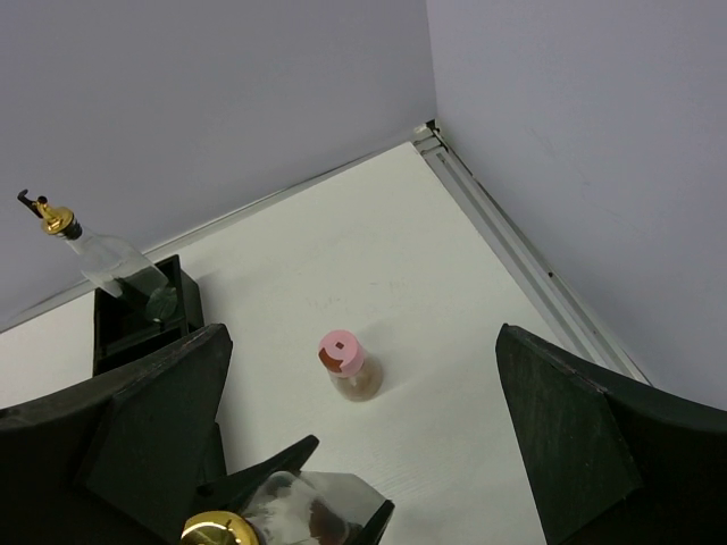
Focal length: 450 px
Q1. If you measured from the camera, would the surface at (552, 417) or the surface at (586, 158) be closer? Tell me briefly.
A1. Looks like the surface at (552, 417).

Q2. The surface at (665, 425) — depth? Tell me briefly.
A2. Roughly 0.065 m from the viewpoint.

Q3. Between the surface at (624, 435) and the surface at (591, 186), which is nearer the lens? Tell me briefly.
A3. It looks like the surface at (624, 435) is nearer.

Q4. How far does the surface at (665, 425) sit from the surface at (342, 517)? Tell me briefly.
A4. Roughly 0.210 m.

Q5. what is distance between the surface at (624, 435) and the surface at (552, 417)
Tell me briefly.
A5. Best guess: 0.029 m.

Q6. Would you say the surface at (342, 517) lies more than 0.47 m from where the camera is? Answer yes or no.
A6. no

